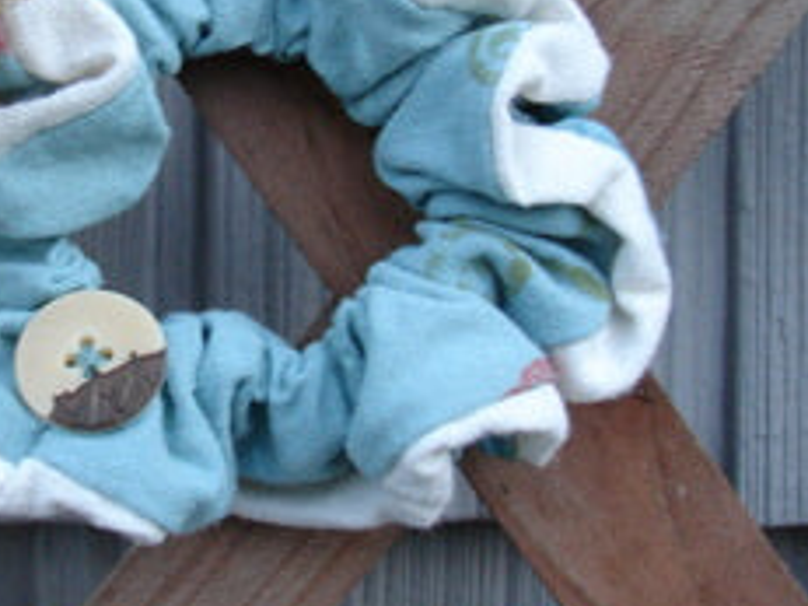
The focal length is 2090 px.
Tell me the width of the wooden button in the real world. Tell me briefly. 0.024 m
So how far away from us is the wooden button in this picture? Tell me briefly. Close to 0.323 m.
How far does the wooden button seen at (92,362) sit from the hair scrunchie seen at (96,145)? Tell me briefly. Straight line: 0.034 m.
